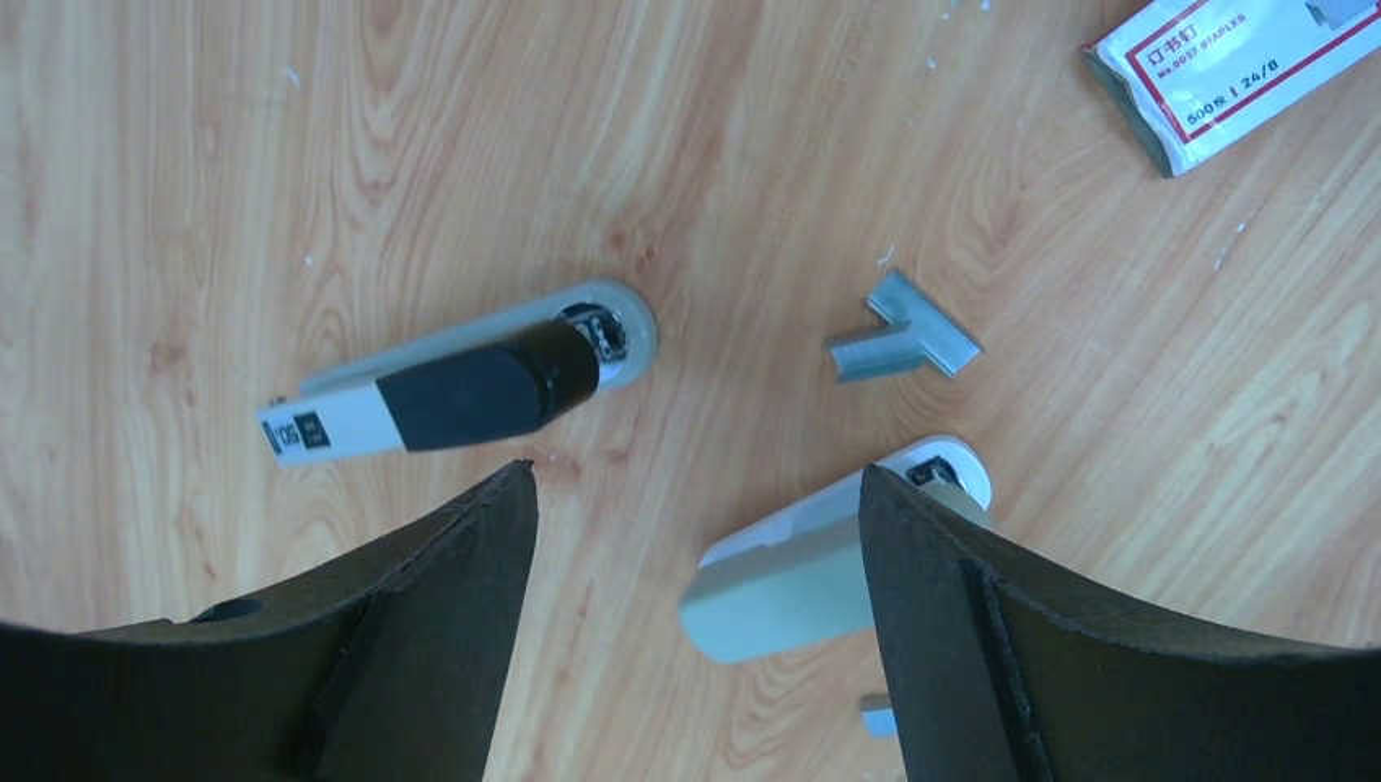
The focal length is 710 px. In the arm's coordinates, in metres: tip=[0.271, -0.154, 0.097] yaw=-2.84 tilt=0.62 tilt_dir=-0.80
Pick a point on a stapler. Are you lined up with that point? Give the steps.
Stapler: pixel (463, 383)
Going straight down, the gripper lands at: (781, 364)
Offset right in the picture ≈ -0.076 m
Offset up in the picture ≈ 0.005 m (measured in the arm's xy plane; from this camera angle, the point appears below the landing spot)
Picture right, in the arm's axes = (cos(yaw), sin(yaw)) = (cos(-2.84), sin(-2.84)) = (-0.955, -0.297)
Picture up, in the arm's axes = (-sin(yaw), cos(yaw)) = (0.297, -0.955)
Move = offset right × picture right + offset up × picture up = -0.076 × (-0.955, -0.297) + 0.005 × (0.297, -0.955) = (0.074, 0.018) m
New position = tip + move = (0.271, -0.154) + (0.074, 0.018) = (0.345, -0.136) m
Distance to move = √(0.074² + 0.018²) = 0.076 m
Lined up (within 0.02 m)? 0.076 ≥ 0.02, so no
